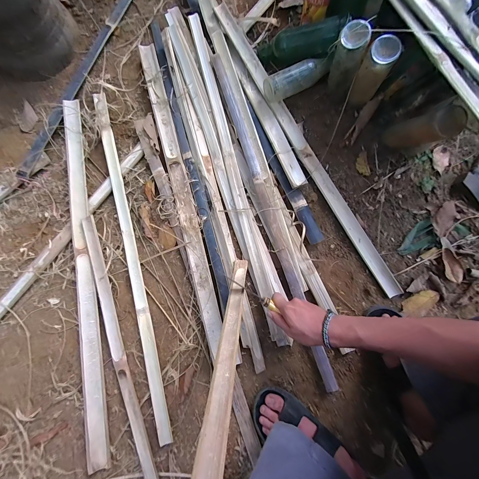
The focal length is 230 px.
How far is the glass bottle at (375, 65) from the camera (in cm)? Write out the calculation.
Endpoints: (394, 35), (349, 104)
Actual size: about 18.5 cm
Size in pixels = sqrt((394 - 349)^2 + (104 - 35)^2) = 82 px
Distance from the camera = focal length * actual size / size in pixels = 230 * 18.5 / 82 = 51.9 cm
